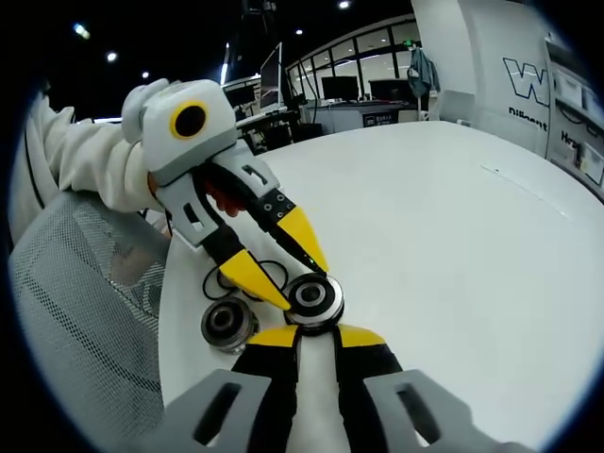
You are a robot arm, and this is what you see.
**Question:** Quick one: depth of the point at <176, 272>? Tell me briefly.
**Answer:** About 7.7 inches from the camera.

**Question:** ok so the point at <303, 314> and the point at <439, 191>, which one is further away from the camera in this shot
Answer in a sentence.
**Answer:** It's the point at <439, 191>.

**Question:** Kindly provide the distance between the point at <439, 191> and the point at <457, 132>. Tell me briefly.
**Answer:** About 23.2 inches.

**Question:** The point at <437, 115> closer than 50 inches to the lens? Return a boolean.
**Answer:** False

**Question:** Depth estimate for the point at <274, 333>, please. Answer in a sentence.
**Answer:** The camera is 3.6 inches from the point at <274, 333>.

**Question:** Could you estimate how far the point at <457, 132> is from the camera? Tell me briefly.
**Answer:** Depth: 21.4 inches.

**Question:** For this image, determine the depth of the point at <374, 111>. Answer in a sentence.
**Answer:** Its depth is about 68.7 inches.

